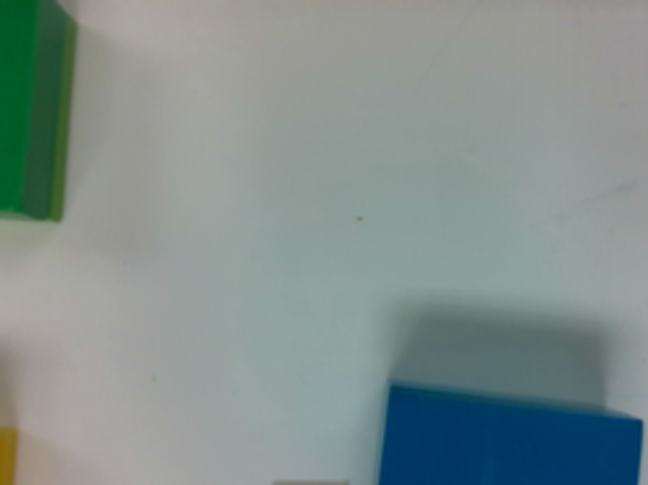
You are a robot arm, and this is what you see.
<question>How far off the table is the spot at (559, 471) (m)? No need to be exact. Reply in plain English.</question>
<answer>Its height is 0.03 meters.</answer>
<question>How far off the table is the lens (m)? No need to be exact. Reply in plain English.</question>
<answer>The camera is at 0.23 meters.</answer>
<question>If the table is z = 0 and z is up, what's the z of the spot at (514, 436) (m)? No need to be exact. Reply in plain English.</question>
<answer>It's 0.03 meters up.</answer>
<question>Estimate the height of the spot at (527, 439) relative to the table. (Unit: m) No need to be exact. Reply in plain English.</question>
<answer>It's 0.03 meters up.</answer>
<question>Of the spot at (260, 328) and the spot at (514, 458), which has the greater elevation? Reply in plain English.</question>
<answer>It's the spot at (514, 458).</answer>
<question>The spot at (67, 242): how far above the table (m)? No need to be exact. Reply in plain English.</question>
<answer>Its height is 0.00 meters.</answer>
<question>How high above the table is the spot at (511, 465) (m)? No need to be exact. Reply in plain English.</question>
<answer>It's 0.03 meters up.</answer>
